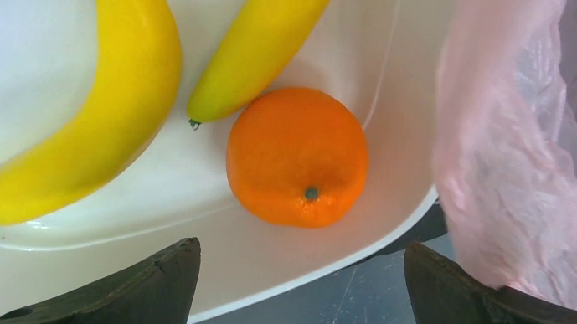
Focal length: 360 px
Quick check: the larger banana at pixel <84, 117> or the slimmer banana at pixel <255, 50>, which is closer to the claw?
Answer: Of the larger banana at pixel <84, 117> and the slimmer banana at pixel <255, 50>, the one closer to the gripper's fingertips is the slimmer banana.
